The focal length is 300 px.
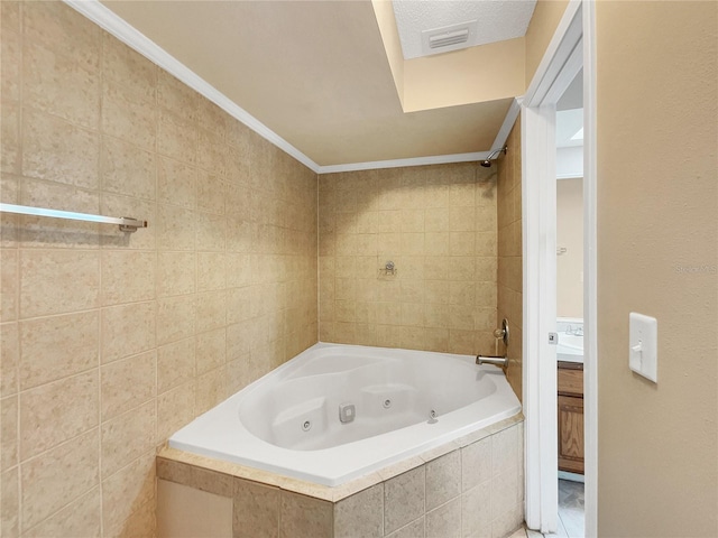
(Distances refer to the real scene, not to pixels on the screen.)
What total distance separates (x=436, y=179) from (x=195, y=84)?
1751mm

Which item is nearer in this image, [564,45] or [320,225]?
[564,45]

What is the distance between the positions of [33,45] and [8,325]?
2.58ft

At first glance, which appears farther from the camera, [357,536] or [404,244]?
[404,244]

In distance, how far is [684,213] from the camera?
0.49 metres

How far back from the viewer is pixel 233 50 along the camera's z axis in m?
1.19

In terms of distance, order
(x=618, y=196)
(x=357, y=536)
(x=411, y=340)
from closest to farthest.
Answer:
(x=618, y=196), (x=357, y=536), (x=411, y=340)

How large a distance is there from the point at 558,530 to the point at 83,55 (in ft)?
9.41

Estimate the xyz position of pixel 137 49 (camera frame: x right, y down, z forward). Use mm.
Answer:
(-838, -829, 1121)

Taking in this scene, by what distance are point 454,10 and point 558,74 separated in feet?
1.81

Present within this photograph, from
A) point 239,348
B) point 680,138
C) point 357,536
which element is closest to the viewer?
point 680,138

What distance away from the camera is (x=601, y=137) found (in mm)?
721

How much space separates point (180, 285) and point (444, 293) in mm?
1863

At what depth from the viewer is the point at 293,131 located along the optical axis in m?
1.94

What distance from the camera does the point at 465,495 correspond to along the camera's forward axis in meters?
1.29

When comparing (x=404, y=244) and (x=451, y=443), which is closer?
(x=451, y=443)

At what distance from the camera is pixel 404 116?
67.8 inches

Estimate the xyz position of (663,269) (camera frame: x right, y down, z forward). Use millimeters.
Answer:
(559, 1, 544)

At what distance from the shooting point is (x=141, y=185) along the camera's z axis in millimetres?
1149

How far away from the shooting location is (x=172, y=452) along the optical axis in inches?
47.6

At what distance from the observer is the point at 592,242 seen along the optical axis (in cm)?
76

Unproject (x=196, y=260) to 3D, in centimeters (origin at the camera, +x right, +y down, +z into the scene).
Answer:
(-77, -4, 141)

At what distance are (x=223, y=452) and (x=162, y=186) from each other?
111 centimetres
